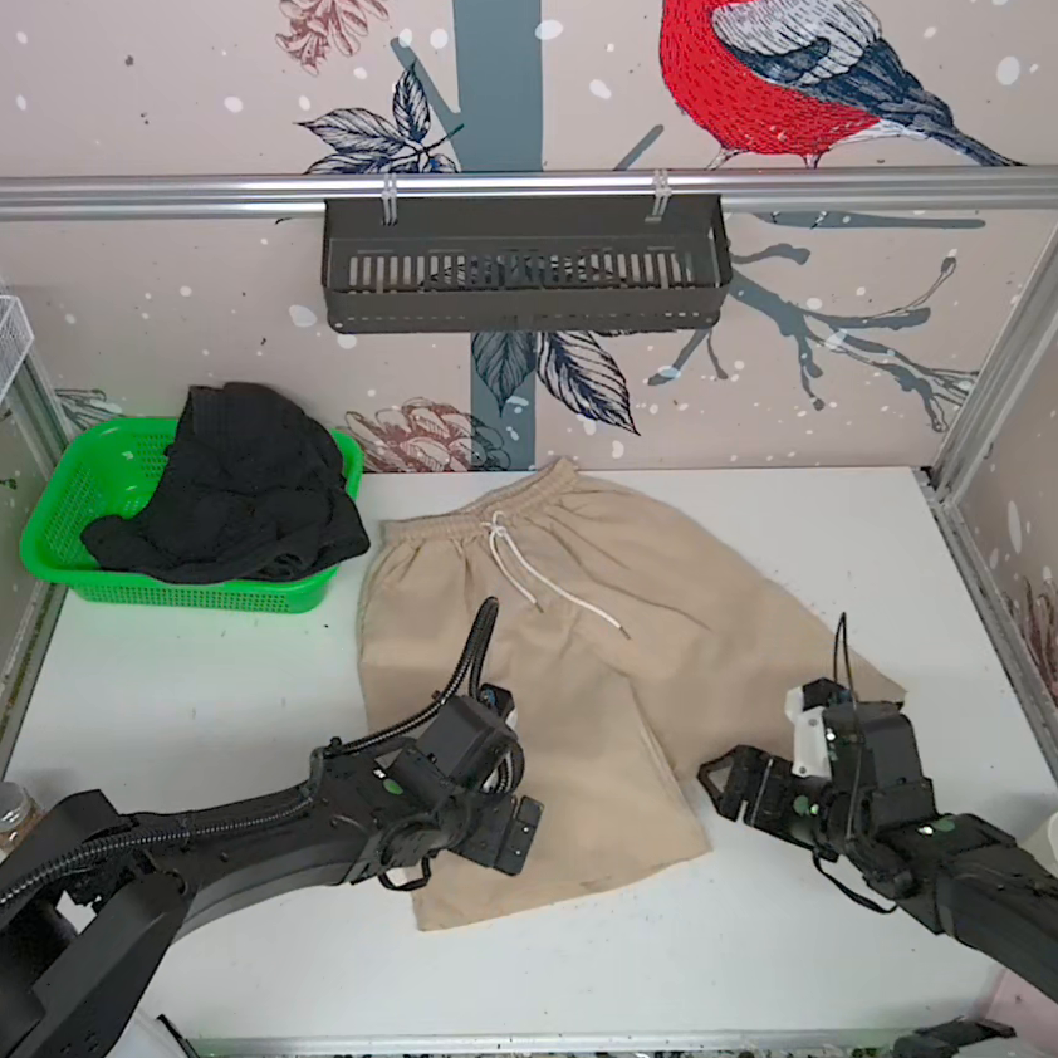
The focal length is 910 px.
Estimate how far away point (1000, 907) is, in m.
0.569
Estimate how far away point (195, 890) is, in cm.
47.5
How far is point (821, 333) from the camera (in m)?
1.112
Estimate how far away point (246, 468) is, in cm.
113.9
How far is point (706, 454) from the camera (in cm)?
124.9
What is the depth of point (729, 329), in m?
1.100
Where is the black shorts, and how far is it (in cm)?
(251, 488), 114.2 cm
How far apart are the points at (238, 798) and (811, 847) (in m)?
0.483
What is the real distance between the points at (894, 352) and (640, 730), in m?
0.589
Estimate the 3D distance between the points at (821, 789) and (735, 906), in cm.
17.9
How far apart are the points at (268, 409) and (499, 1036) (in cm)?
72.3
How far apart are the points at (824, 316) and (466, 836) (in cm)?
75.4
